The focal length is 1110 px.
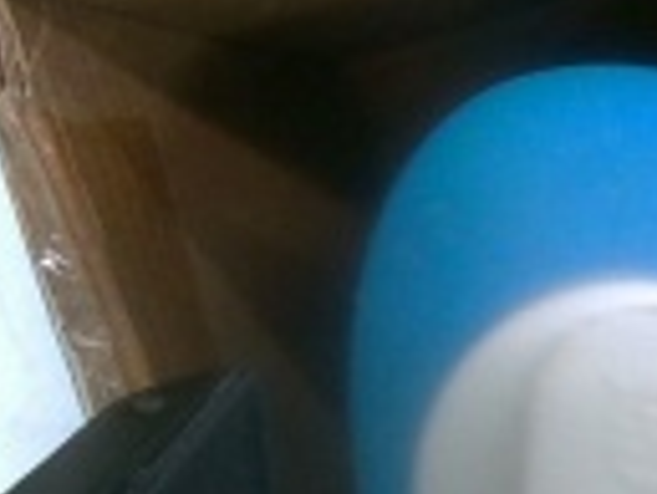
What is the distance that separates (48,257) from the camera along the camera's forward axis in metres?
0.127

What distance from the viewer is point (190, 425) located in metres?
0.089

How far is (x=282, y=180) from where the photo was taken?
0.200m

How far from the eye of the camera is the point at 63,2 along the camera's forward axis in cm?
12.7

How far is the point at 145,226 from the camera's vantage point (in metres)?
0.137

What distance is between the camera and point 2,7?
0.126 metres

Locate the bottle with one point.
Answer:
[613, 226]
